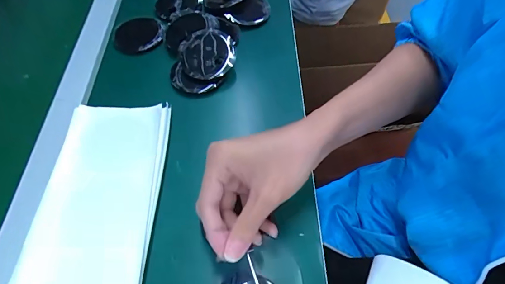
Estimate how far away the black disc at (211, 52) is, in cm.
46.8
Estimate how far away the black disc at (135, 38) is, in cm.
52.4
